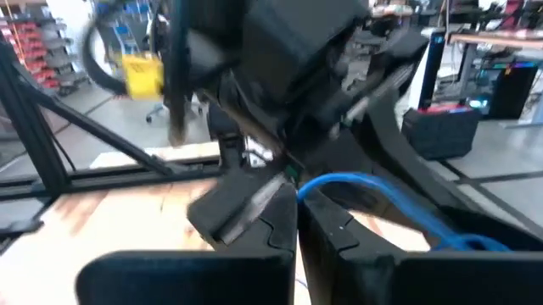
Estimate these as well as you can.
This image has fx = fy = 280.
Guess how far the surface at <173, 229> is from the lens.
a: 0.444 meters
b: 1.349 meters
c: 0.774 meters
a: 0.444 meters
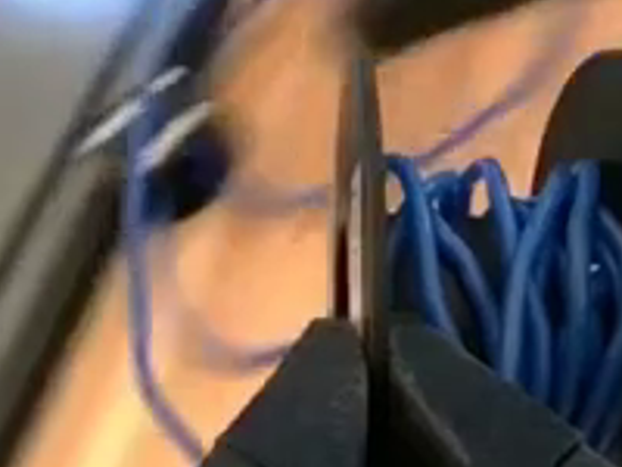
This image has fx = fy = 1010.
Guess how far the surface at <10, 88> is from the lens.
a: 1.226 meters
b: 4.977 meters
c: 10.026 meters
d: 2.471 meters
d: 2.471 meters
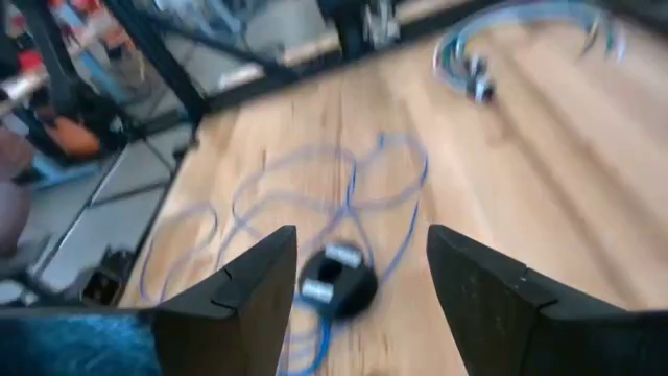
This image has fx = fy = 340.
Guess how far the surface at <195, 263> is from the lens.
a: 0.438 meters
b: 0.104 meters
c: 0.168 meters
d: 0.271 meters
a: 0.438 meters
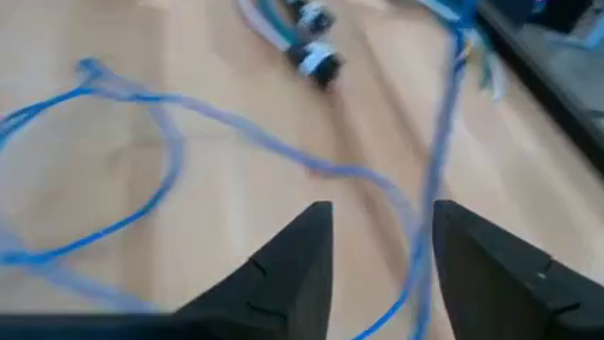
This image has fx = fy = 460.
Guess how far the surface at <331, 137> is from the lens.
a: 0.275 meters
b: 0.196 meters
a: 0.275 meters
